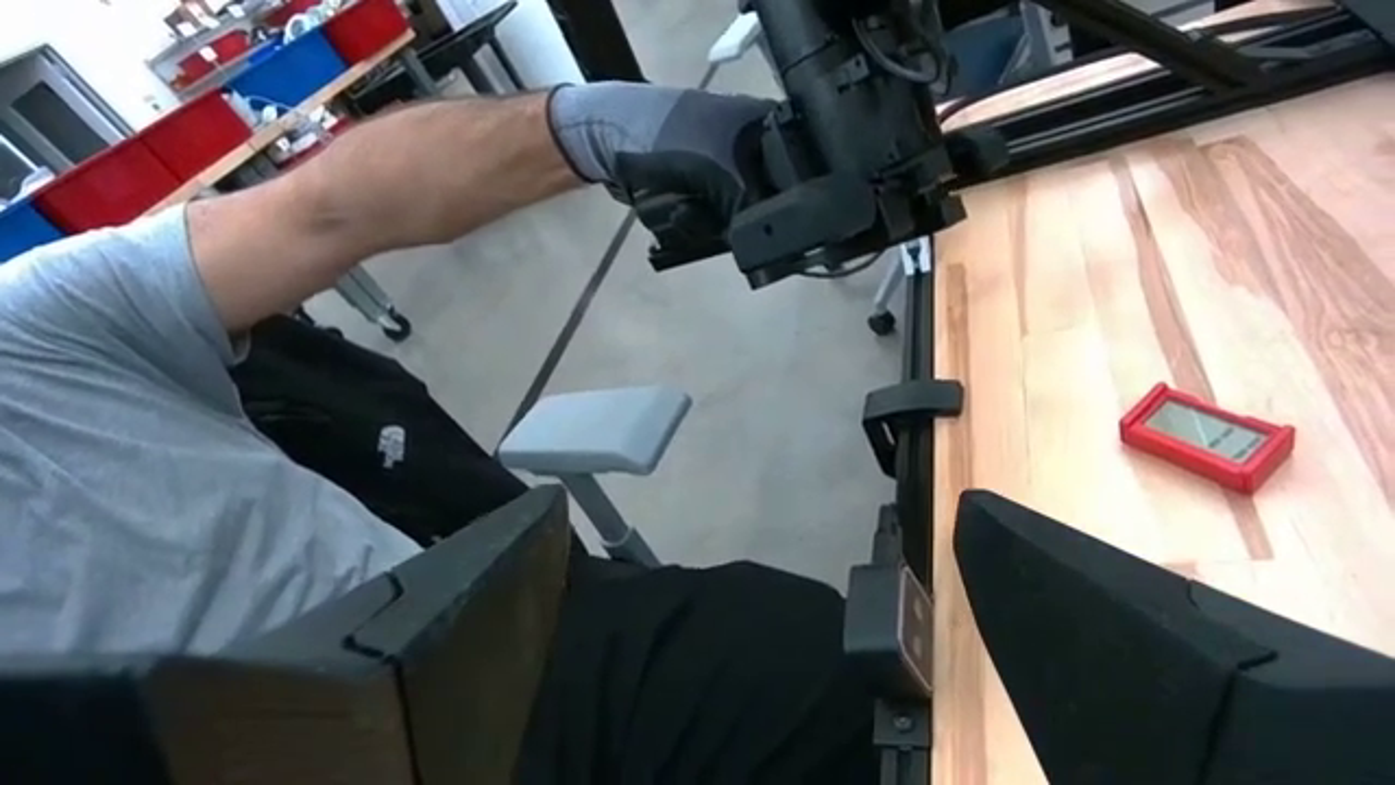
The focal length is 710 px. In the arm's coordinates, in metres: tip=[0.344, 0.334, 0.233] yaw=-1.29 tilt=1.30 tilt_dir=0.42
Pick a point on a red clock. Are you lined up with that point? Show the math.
Red clock: pixel (1223, 445)
Spot straight below the gripper: below the image
Offset right in the image ≈ 0.148 m
Offset up in the image ≈ 0.172 m
Image right, in the arm's axes = (cos(yaw), sin(yaw)) = (cos(-1.29), sin(-1.29)) = (0.277, -0.961)
Image up, in the arm's axes = (-sin(yaw), cos(yaw)) = (0.961, 0.277)
Move = offset right × image right + offset up × image up = 0.148 × (0.277, -0.961) + 0.172 × (0.961, 0.277) = (0.206, -0.095) m
Goal = tip + move = (0.344, 0.334) + (0.206, -0.095) = (0.550, 0.239) m
Distance to move = √(0.206² + (-0.095)²) = 0.227 m
Lined up (within 0.02 m)? 0.227 ≥ 0.02, so no
